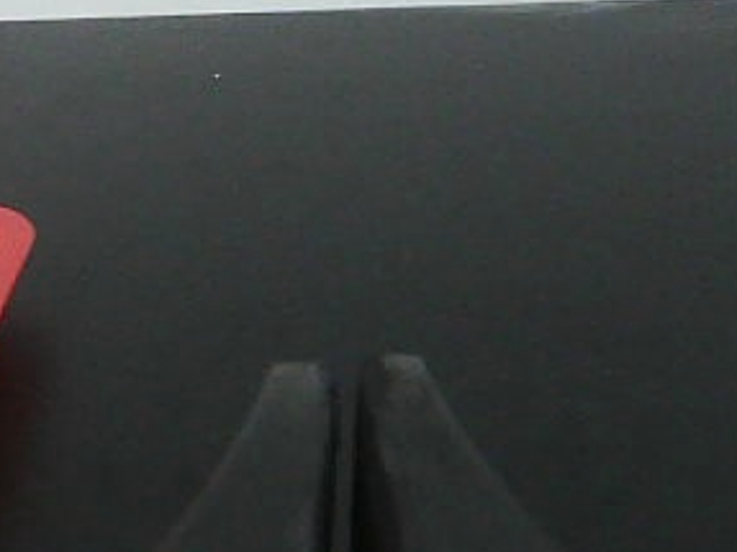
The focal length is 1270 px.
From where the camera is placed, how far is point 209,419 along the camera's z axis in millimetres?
446

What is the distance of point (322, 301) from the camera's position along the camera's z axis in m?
0.52

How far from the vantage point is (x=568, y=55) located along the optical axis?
76.8 centimetres

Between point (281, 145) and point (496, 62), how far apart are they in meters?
0.17

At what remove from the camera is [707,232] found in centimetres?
56.0

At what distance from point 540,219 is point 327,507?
0.49 meters

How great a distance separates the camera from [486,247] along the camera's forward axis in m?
0.55

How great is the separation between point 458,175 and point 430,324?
0.14m

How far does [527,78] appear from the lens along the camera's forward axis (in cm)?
73.4

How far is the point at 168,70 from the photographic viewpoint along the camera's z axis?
2.508 ft

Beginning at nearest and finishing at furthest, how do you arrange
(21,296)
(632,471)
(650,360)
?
(632,471) < (650,360) < (21,296)

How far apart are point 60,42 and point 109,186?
241 mm

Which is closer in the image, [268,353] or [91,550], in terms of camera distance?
[91,550]

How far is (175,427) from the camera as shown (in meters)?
0.44

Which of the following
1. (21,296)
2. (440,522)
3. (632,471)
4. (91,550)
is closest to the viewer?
(440,522)

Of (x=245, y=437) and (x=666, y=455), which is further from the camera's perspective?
(x=666, y=455)

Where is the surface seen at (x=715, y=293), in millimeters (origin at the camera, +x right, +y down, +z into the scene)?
(138, 7, 514)

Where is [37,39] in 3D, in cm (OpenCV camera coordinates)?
(-21.9, -15.6, 82.6)

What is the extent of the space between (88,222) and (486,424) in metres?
0.23

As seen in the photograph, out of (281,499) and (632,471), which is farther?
(632,471)

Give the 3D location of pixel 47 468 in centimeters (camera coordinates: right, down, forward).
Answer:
(-10.5, 6.2, 42.4)

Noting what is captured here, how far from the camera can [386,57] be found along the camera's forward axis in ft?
2.53
